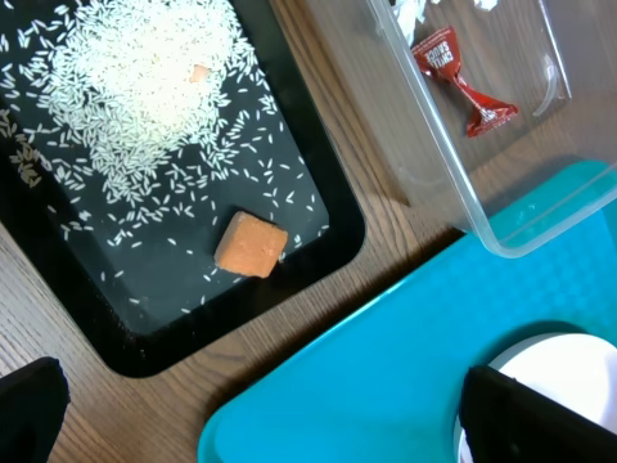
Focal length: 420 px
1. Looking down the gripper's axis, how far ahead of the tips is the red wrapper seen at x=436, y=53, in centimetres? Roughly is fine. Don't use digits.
Twenty-three centimetres.
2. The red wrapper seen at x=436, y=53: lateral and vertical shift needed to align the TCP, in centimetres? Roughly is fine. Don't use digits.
Eleven centimetres right, six centimetres up.
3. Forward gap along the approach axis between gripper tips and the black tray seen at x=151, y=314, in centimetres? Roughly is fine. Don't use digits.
Seventeen centimetres.
